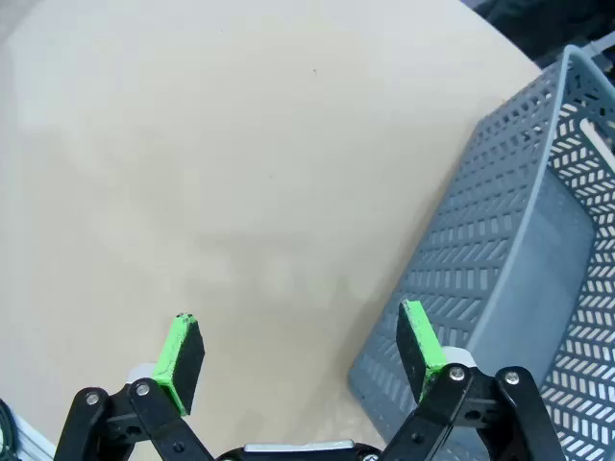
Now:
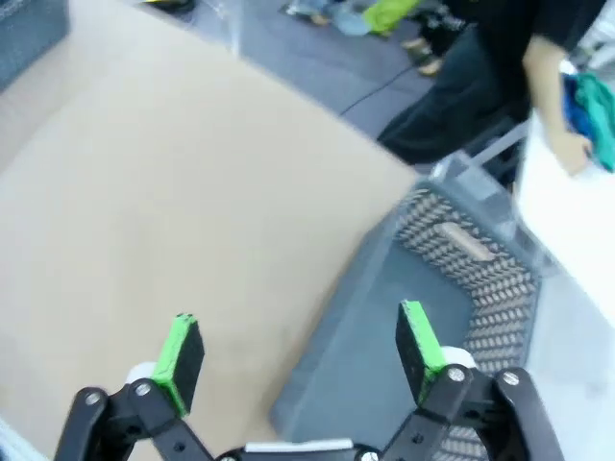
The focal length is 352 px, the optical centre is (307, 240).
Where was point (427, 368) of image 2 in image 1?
on the gripper
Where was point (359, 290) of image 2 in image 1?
[520, 198]
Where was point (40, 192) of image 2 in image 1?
[27, 78]
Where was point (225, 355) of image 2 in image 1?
[286, 290]
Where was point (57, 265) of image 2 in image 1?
[43, 169]
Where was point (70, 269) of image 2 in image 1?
[60, 172]
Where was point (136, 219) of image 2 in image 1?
[155, 91]
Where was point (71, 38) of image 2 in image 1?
out of view
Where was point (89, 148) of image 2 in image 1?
[93, 12]
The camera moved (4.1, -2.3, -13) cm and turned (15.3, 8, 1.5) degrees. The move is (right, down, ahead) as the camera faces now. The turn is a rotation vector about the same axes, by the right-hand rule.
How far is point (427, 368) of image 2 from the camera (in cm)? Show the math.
Same point in image 1: it moves with the camera, so can't triangulate
Estimated depth ≈ 9.8 cm
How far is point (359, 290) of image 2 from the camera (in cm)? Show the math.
Same point in image 1: (520, 198)
Lens distortion: too large to triangulate
Estimated depth ≈ 30.3 cm
